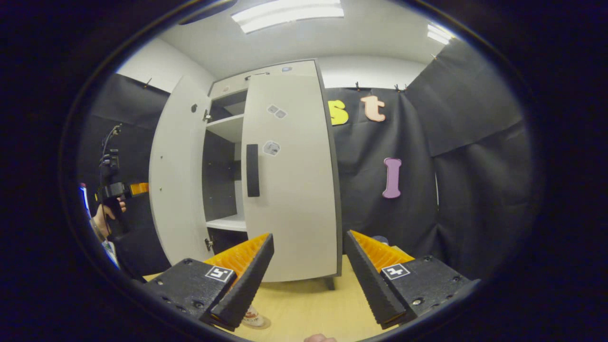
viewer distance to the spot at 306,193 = 0.428 meters
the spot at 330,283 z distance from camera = 0.489 meters
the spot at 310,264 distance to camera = 0.410 meters
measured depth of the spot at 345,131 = 1.005 meters
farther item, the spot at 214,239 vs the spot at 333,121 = The spot at 333,121
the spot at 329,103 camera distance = 1.047 meters
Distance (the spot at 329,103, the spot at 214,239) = 1.224 meters
